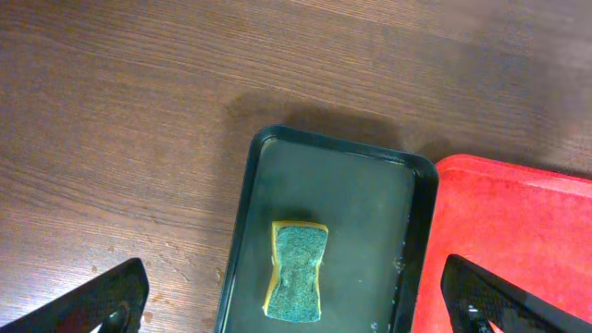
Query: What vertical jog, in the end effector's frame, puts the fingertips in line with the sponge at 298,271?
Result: down: 15.0 centimeters
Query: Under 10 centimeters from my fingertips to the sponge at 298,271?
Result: no
